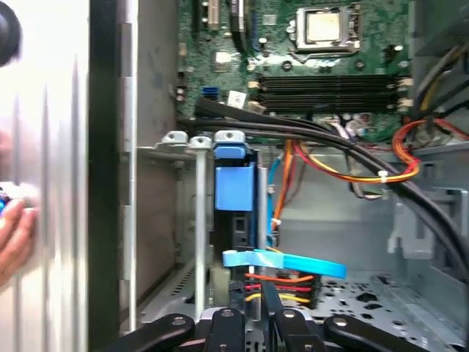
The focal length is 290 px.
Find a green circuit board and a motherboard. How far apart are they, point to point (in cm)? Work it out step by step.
Green circuit board: at (383, 17), depth ≈ 29.9 cm
Motherboard: at (286, 58), depth ≈ 31.0 cm
Offset in the image plane ≈ 10.7 cm
Depth offset = 31.0 - 29.9 = 1.1 cm
Straight-line distance = √(offset in the image plane² + depth offset²) = √(10.7² + 1.1²) = 10.8 cm
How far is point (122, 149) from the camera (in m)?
0.169
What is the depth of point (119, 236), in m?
0.168
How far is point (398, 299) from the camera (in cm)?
25.3
